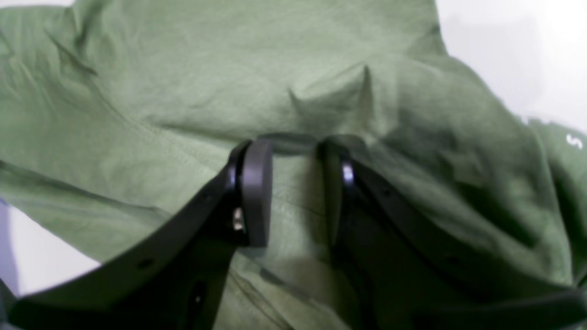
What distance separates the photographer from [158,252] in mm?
60

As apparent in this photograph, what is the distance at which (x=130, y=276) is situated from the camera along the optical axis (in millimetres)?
53

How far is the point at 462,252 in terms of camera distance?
0.057 metres

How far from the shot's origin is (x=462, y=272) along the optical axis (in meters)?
0.052

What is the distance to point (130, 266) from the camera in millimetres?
56
